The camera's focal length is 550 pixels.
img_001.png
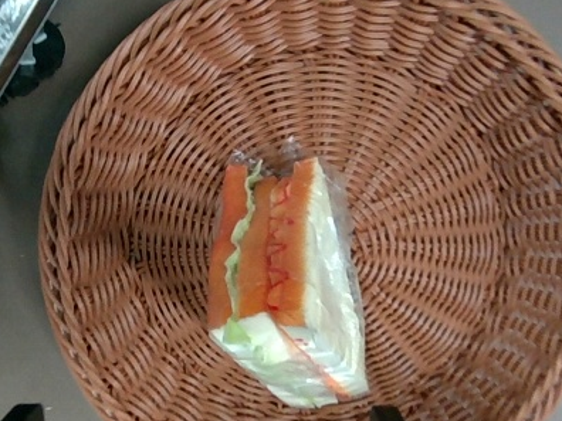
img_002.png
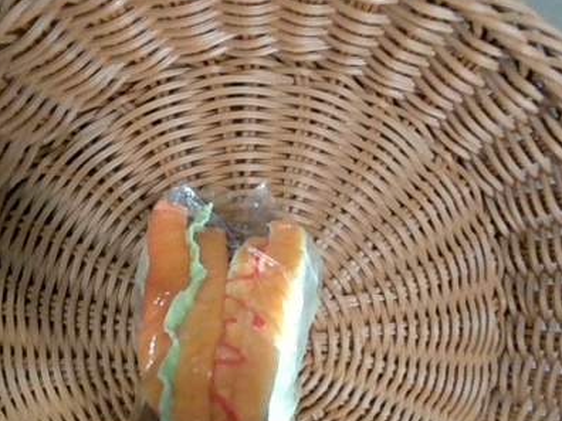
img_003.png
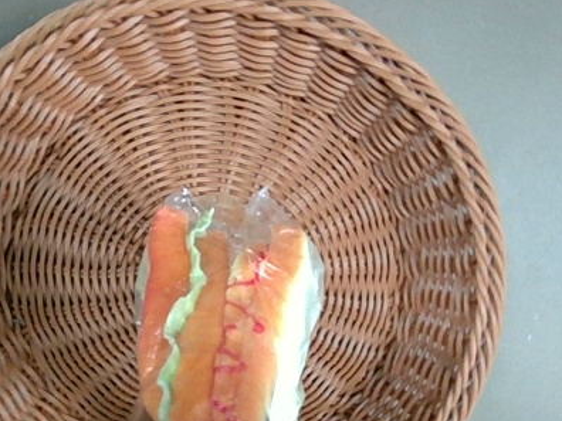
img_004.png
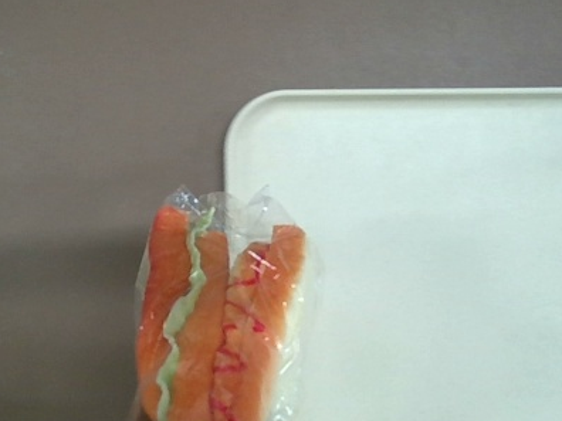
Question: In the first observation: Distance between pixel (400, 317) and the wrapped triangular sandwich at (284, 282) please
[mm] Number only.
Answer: 135

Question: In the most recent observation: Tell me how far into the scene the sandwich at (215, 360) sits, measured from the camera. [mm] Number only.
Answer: 126

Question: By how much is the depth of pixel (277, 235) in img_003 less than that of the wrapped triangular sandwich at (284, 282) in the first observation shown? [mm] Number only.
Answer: 44

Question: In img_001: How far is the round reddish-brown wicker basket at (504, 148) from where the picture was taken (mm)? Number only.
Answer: 309

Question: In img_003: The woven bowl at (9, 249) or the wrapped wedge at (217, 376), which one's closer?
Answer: wrapped wedge

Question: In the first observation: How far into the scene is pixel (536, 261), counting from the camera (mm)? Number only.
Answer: 308

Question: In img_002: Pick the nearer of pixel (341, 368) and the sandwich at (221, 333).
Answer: sandwich at (221, 333)

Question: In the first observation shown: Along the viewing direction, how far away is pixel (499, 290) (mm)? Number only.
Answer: 329

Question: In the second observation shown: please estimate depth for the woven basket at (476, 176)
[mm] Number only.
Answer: 228

